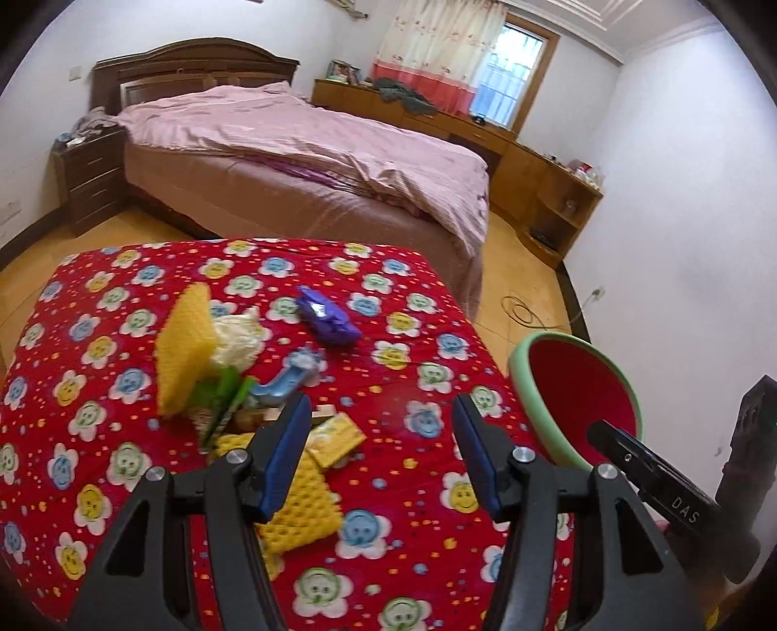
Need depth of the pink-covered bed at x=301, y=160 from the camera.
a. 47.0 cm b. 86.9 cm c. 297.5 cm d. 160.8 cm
b. 86.9 cm
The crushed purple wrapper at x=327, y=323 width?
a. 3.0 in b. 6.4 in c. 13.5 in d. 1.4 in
d. 1.4 in
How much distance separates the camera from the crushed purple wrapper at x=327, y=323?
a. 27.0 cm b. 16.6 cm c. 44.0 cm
a. 27.0 cm
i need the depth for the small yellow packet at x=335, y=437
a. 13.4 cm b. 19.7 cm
b. 19.7 cm
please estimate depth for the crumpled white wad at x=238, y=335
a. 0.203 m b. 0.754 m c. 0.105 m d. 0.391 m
a. 0.203 m
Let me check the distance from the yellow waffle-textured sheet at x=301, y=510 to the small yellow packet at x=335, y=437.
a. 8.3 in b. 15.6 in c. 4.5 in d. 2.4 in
d. 2.4 in
